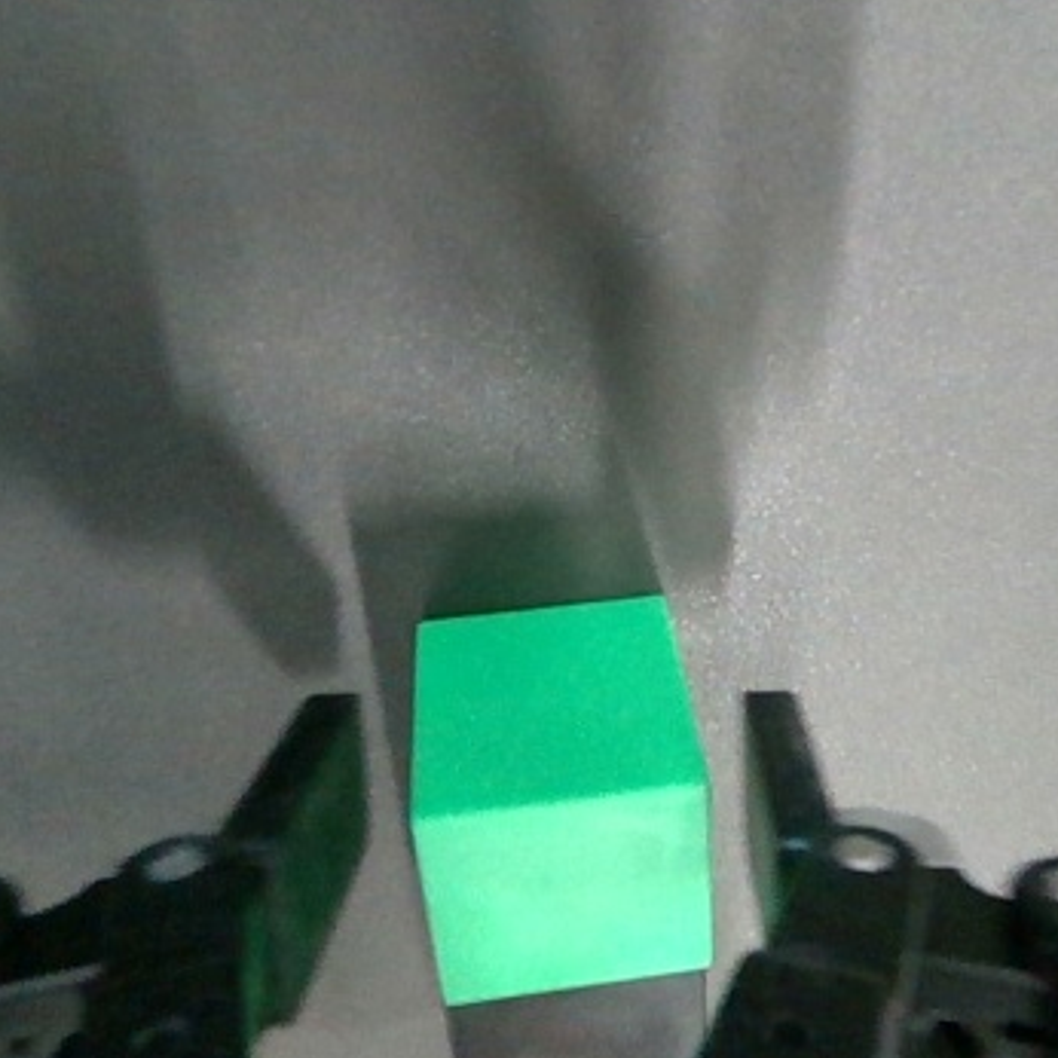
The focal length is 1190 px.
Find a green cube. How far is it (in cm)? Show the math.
Location: (561, 765)
Edges: (532, 613), (585, 985)
Span in pixels = √((585 − 532)² + (985 − 613)²) = 376 px
Physical span ≈ 4.5 cm
Depth = focal length × physical span ÷ span in pixels = 1190 × 4.5 ÷ 376 = 14.2 cm
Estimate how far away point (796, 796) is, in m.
0.13
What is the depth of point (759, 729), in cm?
14.6
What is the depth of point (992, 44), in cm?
13.1
